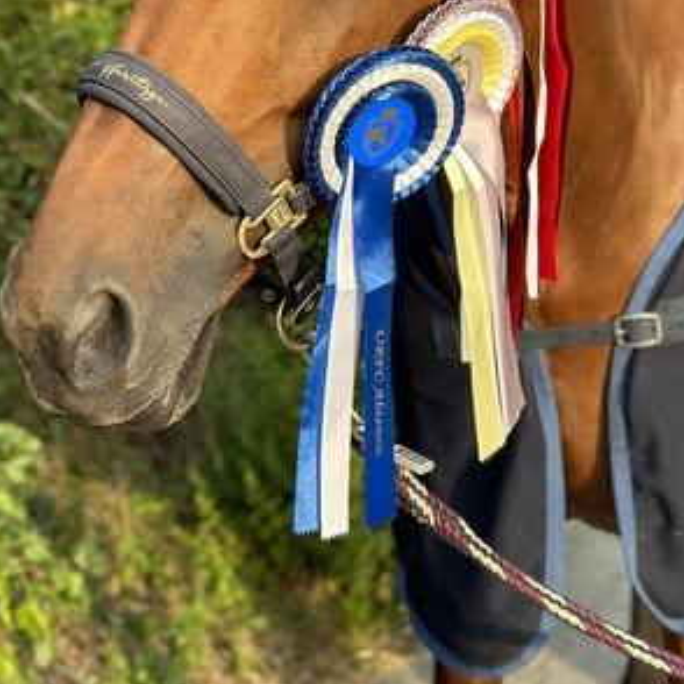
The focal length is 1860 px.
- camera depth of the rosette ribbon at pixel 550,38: 1.38 m
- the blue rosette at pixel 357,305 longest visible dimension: 0.34 m
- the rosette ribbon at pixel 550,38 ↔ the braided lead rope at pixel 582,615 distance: 0.42 m
